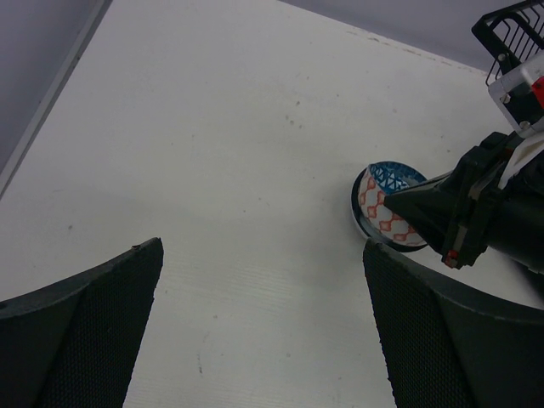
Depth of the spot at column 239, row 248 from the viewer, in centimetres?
40.2 cm

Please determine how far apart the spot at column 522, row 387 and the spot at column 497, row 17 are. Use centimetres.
49.0 cm

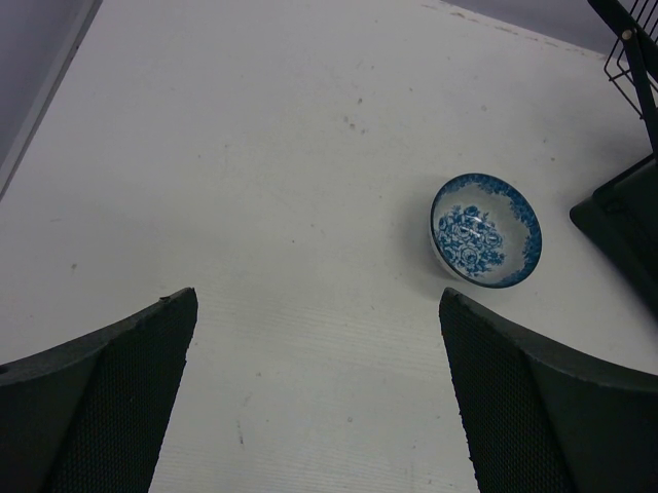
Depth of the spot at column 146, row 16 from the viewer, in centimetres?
44.5 cm

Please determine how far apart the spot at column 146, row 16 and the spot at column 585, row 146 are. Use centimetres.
55.7 cm

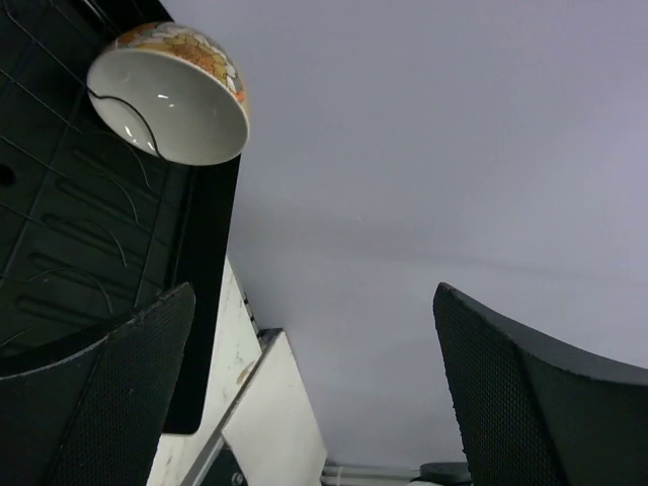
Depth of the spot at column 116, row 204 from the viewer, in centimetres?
31.8 cm

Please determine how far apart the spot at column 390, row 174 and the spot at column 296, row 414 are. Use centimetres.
40.1 cm

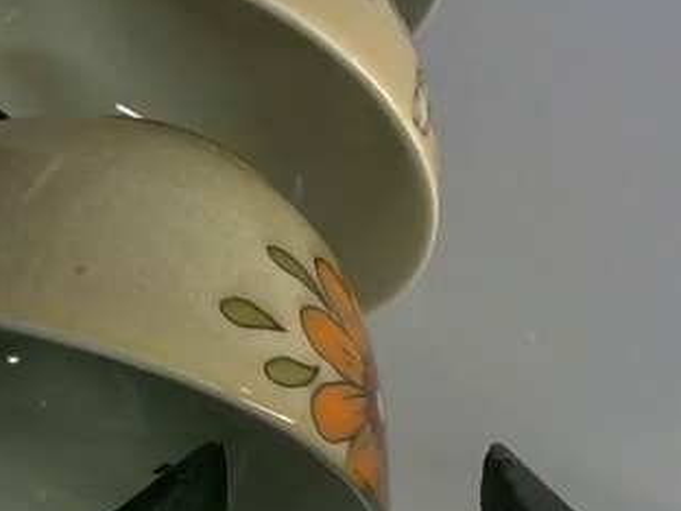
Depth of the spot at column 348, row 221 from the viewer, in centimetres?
19.2 cm

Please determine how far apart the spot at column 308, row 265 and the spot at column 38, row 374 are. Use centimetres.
8.0 cm

